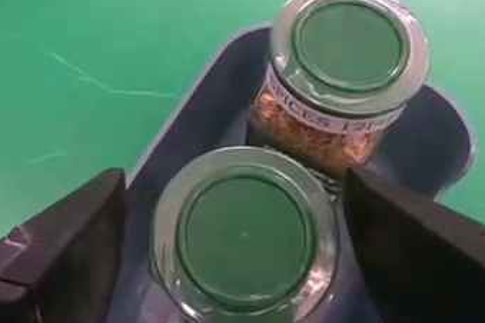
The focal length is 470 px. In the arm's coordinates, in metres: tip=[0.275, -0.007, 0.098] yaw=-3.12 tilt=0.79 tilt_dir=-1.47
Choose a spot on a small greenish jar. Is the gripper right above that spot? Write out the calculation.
Small greenish jar: pixel (243, 237)
Where the gripper would land: (246, 200)
Gap right in the image ≈ 0.000 m
Gap up in the image ≈ -0.010 m
Image right, in the arm's axes = (cos(yaw), sin(yaw)) = (cos(-3.12), sin(-3.12)) = (-1.000, -0.022)
Image up, in the arm's axes = (-sin(yaw), cos(yaw)) = (0.022, -1.000)
Move = gap right · image right + gap up · image up = 0.000 · (-1.000, -0.022) + (-0.010) · (0.022, -1.000) = (0.000, 0.010) m
New position = tip + move = (0.275, -0.007) + (0.000, 0.010) = (0.275, 0.003) m
Length of the move = √(0.000² + 0.010²) = 0.010 m
Lined up (within 0.02 m)? 0.010 < 0.02, so yes
